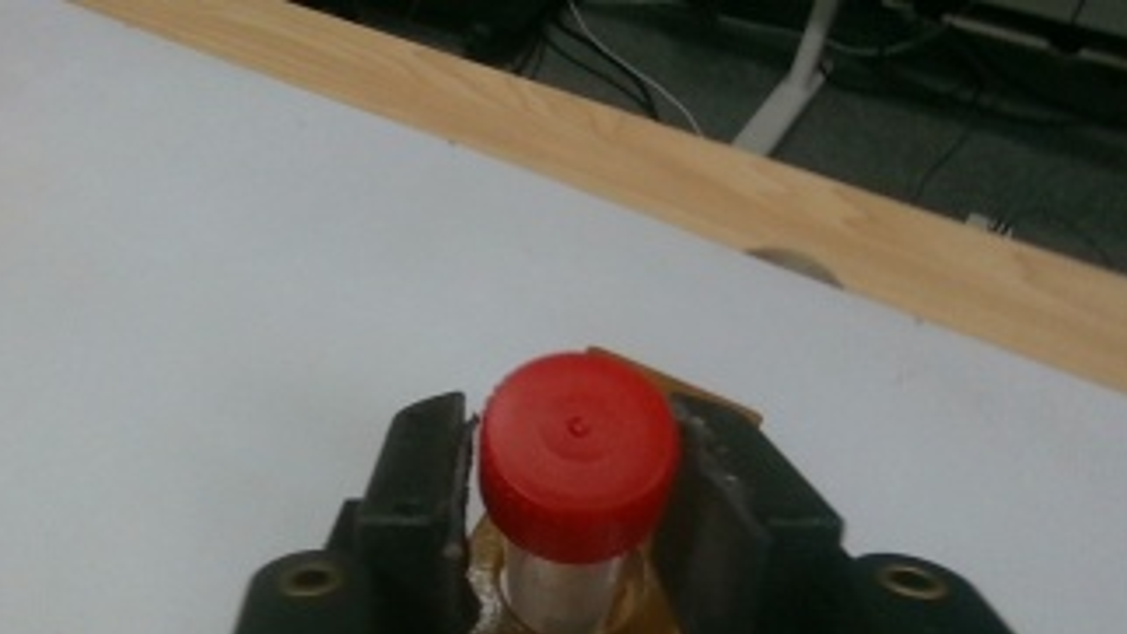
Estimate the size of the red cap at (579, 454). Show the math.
True span ≈ 1.9 cm
Endpoints: (579, 355), (579, 562)
Apparent span = 562 - 355 = 207 px
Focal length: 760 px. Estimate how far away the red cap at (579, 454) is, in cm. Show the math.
Depth = focal length × true span / apparent span = 760 × 1.9 / 207 = 7.0 cm
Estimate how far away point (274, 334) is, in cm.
26.2
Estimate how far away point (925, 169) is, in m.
1.394
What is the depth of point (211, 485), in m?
0.225
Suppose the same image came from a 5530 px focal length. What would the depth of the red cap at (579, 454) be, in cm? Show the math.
Depth = focal length × true span / apparent span = 5530 × 1.9 / 207 = 50.8 cm
